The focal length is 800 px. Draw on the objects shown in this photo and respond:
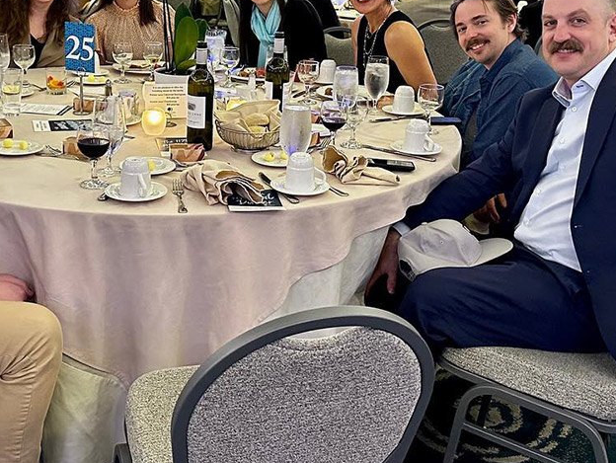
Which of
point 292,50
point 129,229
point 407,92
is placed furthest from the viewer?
point 292,50

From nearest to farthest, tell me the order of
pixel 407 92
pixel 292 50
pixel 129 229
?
pixel 129 229 → pixel 407 92 → pixel 292 50

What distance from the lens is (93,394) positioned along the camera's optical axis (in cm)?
202

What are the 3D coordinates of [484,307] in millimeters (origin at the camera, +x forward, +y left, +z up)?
(2142, -451, -192)

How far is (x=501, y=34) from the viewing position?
2.87 m

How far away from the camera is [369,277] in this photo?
2.48 meters

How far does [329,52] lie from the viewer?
474cm

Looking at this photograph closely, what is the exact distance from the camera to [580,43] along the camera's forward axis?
7.31 feet

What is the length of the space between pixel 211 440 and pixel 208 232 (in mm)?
745

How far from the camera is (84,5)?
434 cm

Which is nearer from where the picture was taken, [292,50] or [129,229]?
[129,229]

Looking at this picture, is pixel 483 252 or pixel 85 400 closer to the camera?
pixel 85 400

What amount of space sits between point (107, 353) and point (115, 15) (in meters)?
2.47

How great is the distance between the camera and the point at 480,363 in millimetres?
2062

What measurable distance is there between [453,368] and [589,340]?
14.2 inches

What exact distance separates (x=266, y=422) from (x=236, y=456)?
0.08 metres

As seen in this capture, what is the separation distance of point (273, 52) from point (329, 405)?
239cm

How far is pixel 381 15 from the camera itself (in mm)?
3764

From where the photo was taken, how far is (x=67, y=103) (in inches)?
115

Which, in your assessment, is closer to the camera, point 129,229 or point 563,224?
point 129,229

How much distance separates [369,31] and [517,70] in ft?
4.33

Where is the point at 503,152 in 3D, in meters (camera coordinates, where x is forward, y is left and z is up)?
(2.50, -0.60, 0.24)

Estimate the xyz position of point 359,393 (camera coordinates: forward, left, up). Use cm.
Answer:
(125, -8, -24)
